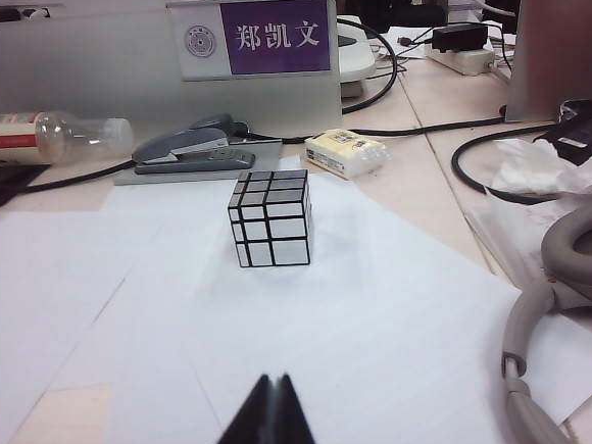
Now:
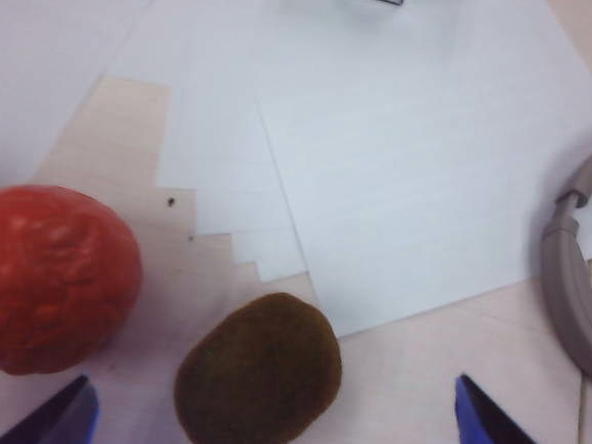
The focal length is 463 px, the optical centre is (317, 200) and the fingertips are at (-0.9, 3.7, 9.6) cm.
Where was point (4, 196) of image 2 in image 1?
out of view
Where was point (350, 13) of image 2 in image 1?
[268, 282]
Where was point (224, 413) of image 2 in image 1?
out of view
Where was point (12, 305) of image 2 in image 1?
out of view
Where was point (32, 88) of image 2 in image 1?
out of view
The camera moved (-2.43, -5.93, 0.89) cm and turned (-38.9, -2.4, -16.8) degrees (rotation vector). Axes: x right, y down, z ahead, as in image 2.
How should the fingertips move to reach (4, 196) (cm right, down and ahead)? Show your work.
In image 1: out of view, so can't triangulate
Estimated depth ≈ 17.7 cm
Right of the camera = (x - centre x) · depth / focal length = (4 - 317) · 17.7 / 463 = -12.0 cm
Down from the camera = (y - centre y) · depth / focal length = (196 - 200) · 17.7 / 463 = -0.2 cm
Offset = (right, down, depth) - fingertips = (-12.0, -0.2, 17.7) - (-0.9, 3.7, 9.6) = (-11.1, -3.9, 8.1) cm
Would closing now pinch that exact spot? no
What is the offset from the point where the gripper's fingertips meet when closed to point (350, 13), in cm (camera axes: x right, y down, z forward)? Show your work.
In image 1: (268, 282)
Lens distortion: small
Corrected for the turn = (268, 282) rotated by (38.9, 2.4, 16.8) degrees = (310, -68)
Disparity in y = -68 - 13 = -81 px
Pixels from centre = -68 - 200 = -268 px
Depth = (focal length · move down - pixels from centre · move ahead) / disparity = (463 · (-5.93) - (-268) · 0.89) / (-81) = (-2745.59 - (-238.52)) / (-81) = -2507.07 / (-81) = 31.0 cm
Right of the camera = (x - centre x) · depth / focal length = (350 - 317) · 31.0 / 463 = 2.2 cm
Down from the camera = (y - centre y) · depth / focal length = (13 - 200) · 31.0 / 463 = -12.5 cm
Offset = (right, down, depth) - fingertips = (2.2, -12.5, 31.0) - (-0.9, 3.7, 9.6) = (3.1, -16.2, 21.4) cm
Would closing now pinch that exact spot? no
